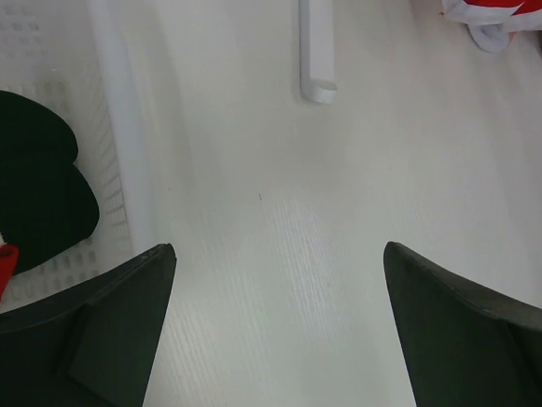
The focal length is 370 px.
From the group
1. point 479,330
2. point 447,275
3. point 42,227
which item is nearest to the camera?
point 479,330

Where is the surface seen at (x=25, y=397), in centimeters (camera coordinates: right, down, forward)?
(-4.5, 3.5, 6.6)

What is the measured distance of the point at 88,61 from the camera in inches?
10.15

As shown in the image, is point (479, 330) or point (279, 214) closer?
point (479, 330)

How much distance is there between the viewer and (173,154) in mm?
337

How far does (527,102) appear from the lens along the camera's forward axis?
49.1cm

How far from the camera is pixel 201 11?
0.356m

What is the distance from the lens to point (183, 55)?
34.8cm

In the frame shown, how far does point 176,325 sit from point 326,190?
197mm

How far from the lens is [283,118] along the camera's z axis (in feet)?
1.227

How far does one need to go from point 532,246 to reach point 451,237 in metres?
0.139

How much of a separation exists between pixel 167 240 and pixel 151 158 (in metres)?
0.076

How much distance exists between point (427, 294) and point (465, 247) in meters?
0.388

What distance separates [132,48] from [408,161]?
313 millimetres

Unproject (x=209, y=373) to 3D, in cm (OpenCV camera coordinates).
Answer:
(-5.7, 15.8, 33.5)

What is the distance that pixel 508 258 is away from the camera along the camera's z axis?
1.515 feet

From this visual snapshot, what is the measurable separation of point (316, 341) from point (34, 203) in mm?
281

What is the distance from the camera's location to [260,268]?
357 mm

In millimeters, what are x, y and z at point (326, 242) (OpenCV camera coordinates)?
(59, 40, 381)

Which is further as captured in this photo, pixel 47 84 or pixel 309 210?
pixel 309 210

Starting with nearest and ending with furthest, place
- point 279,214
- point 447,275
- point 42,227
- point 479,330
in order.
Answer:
point 479,330 → point 447,275 → point 42,227 → point 279,214

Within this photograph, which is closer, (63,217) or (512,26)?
(63,217)

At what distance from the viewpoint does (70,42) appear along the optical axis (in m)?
0.314
